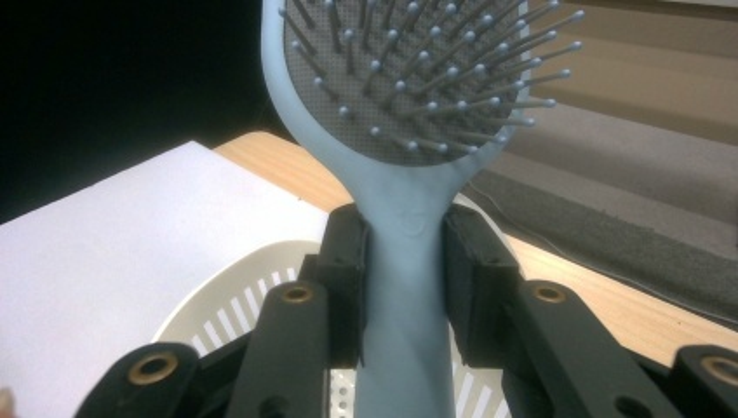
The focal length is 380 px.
Q: farther from camera: the spot at (x=643, y=331) or the spot at (x=477, y=53)?
A: spot at (x=643, y=331)
Q: I need the depth offset of the spot at (x=583, y=84) relative to the spot at (x=390, y=337), please. [meters] Round it. Digits only.
A: 1.22
Q: Am I right that the spot at (x=347, y=361) is closer to the camera than the spot at (x=719, y=185), or not? Answer yes or no.
A: Yes
Q: Estimate the camera's range to the spot at (x=477, y=356). [meters] Round it. Digits only.
A: 0.08
Q: distance from the spot at (x=390, y=337) to the spot at (x=477, y=53) in meters? Round it. Digits only.
A: 0.07
Q: Give me the direct distance from the spot at (x=347, y=361) to the spot at (x=583, y=84). [meters] Round it. Digits only.
A: 1.53
Q: How long would a straight line from the spot at (x=477, y=356) to the spot at (x=719, y=185) be in meters? Round it. Digits only.
A: 2.04
